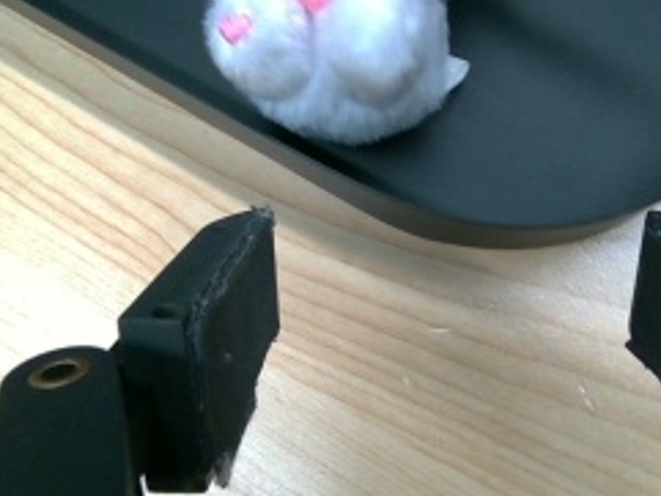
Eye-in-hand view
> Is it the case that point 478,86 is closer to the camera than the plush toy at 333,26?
Nope
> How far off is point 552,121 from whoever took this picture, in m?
0.159 m
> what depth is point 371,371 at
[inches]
6.1 in
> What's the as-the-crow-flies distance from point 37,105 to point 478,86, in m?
0.127 m
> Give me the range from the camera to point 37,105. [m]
0.182 m
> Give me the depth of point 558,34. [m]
0.163 m
